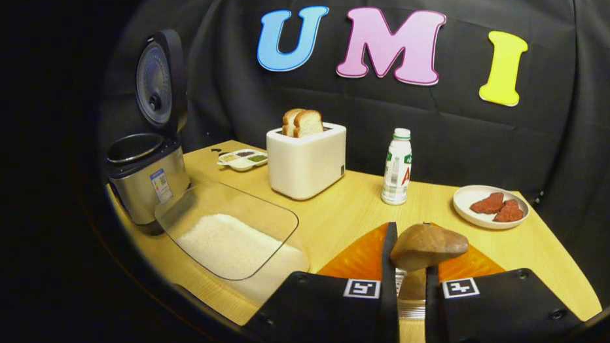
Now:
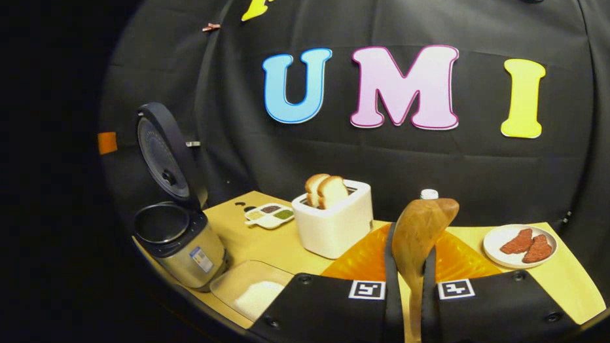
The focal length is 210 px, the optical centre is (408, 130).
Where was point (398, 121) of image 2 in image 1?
[381, 73]
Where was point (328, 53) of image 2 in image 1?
[325, 10]
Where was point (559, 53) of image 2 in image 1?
[544, 34]
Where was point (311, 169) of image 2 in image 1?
hidden
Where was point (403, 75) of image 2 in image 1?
[392, 33]
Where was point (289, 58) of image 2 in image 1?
[288, 13]
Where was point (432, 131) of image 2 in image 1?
[413, 86]
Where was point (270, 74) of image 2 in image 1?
[267, 26]
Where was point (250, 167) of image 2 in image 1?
[231, 115]
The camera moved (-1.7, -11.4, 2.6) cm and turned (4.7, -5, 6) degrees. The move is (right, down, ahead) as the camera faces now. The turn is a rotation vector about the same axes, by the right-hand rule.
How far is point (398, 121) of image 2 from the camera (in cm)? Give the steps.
Same point in image 1: (381, 73)
Lens distortion: too large to triangulate
Depth by eye ≈ 65.7 cm
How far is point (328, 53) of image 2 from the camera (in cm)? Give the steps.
Same point in image 1: (325, 10)
Lens distortion: too large to triangulate
Depth by eye ≈ 66.9 cm
